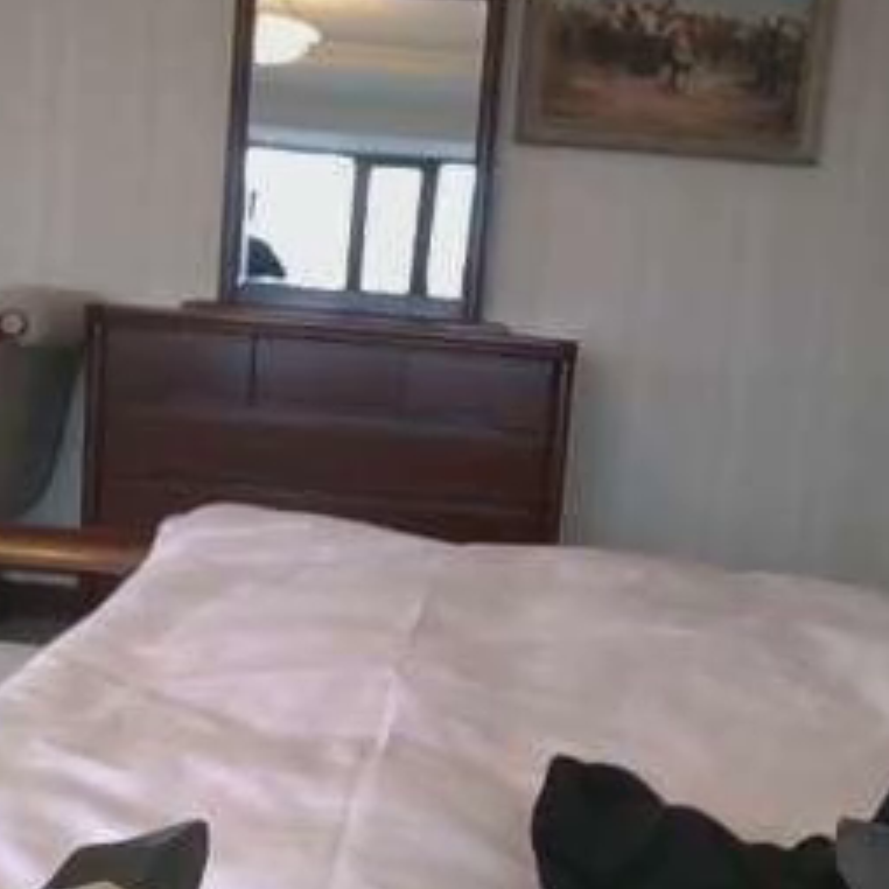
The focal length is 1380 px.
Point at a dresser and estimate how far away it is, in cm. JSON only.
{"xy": [425, 428], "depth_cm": 327.2}
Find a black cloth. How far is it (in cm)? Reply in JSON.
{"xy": [659, 883], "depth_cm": 61.3}
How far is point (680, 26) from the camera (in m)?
3.586
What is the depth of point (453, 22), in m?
3.561
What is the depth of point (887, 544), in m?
3.784
